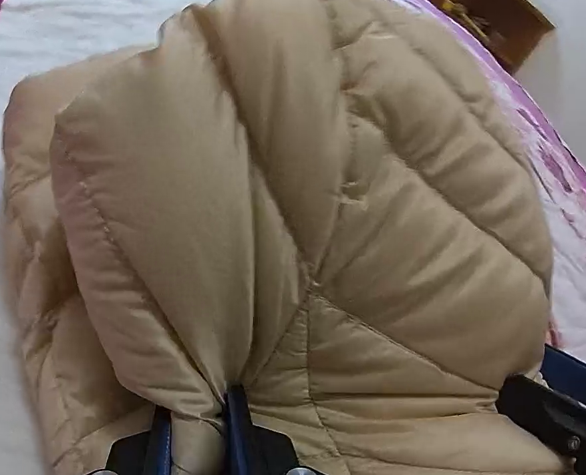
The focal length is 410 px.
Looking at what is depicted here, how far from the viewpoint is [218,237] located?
9.3cm

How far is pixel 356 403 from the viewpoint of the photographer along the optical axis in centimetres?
10.7

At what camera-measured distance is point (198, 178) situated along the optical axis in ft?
0.299

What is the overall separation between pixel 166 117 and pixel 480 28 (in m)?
2.476

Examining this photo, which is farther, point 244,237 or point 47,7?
point 47,7

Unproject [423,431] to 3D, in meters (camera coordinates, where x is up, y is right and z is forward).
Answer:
(-0.056, 0.043, 0.111)

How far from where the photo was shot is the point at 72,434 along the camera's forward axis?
9.5cm

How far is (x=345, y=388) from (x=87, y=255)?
76 millimetres

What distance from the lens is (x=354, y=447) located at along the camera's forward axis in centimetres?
10.4

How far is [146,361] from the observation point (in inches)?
3.53

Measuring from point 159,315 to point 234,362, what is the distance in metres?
0.022

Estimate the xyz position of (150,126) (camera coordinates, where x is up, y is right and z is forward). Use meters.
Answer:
(0.027, -0.031, 0.088)

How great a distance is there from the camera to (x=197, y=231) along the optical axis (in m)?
0.092

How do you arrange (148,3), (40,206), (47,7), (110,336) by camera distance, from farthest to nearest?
(148,3) → (47,7) → (40,206) → (110,336)

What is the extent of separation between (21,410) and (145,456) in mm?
76

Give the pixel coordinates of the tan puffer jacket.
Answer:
(268, 227)

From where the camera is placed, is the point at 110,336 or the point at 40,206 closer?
the point at 110,336

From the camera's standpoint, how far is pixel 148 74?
0.088 m
